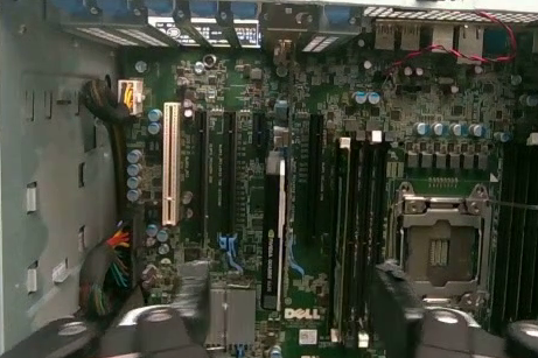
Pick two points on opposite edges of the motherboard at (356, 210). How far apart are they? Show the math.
True size ≈ 26.9 cm
Opposite edges: (130, 209), (497, 211)
Size in pixels = √((497 − 130)² + (211 − 209)²) = 367 px
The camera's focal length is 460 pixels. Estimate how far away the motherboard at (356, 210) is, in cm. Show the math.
Depth = focal length × true size / size in pixels = 460 × 26.9 / 367 = 33.7 cm
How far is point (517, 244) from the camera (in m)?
0.34
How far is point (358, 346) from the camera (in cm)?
33.2
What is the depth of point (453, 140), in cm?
33.4
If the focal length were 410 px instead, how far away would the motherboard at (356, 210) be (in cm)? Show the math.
Depth = focal length × true size / size in pixels = 410 × 26.9 / 367 = 30.1 cm
